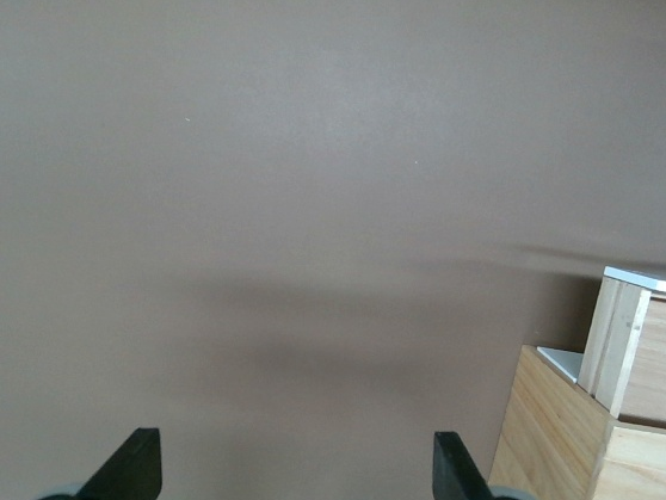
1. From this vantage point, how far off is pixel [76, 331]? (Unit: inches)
roughly 23.4 in
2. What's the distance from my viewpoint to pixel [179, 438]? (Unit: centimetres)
roughly 61.9 cm
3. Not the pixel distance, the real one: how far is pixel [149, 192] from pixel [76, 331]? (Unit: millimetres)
roughly 210 mm
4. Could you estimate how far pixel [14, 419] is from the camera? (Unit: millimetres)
roughly 616 mm
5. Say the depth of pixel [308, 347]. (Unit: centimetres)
roughly 59.8 cm
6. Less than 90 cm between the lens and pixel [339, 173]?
yes
